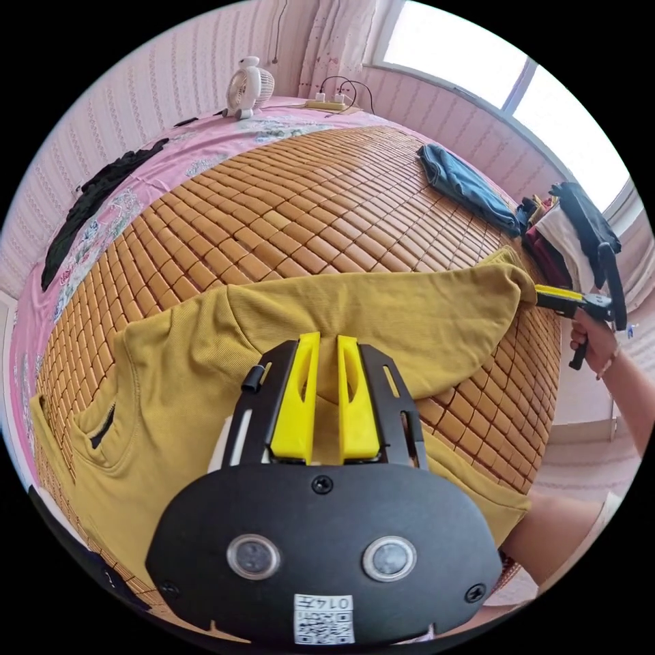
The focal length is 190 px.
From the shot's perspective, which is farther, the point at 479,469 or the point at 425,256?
the point at 425,256

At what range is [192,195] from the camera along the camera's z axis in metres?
0.272

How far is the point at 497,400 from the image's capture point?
22.0cm

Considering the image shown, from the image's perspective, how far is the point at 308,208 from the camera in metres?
0.284

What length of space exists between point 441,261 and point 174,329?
0.394m

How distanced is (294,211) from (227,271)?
150 millimetres

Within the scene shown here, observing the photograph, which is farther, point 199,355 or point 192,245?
point 192,245

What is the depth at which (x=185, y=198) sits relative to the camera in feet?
0.878

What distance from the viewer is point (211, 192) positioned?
278 mm

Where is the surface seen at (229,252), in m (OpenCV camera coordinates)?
(-0.144, -0.115, 0.239)

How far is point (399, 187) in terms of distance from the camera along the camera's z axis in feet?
1.143

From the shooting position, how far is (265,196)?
0.925 feet

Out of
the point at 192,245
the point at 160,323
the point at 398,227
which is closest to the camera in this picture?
the point at 160,323

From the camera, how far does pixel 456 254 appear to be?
29.8 cm

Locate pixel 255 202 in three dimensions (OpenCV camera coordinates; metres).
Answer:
(-0.131, -0.229, 0.275)

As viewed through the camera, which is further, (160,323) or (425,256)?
(425,256)

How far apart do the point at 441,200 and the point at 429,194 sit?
3.3 centimetres

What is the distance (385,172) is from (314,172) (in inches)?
7.34

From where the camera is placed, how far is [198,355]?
0.539 ft

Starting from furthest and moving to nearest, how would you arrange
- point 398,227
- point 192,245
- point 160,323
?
1. point 398,227
2. point 192,245
3. point 160,323

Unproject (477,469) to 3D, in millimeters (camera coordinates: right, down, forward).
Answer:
(211, 194, 184)

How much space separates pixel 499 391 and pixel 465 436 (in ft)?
0.330

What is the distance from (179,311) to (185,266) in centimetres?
10.5
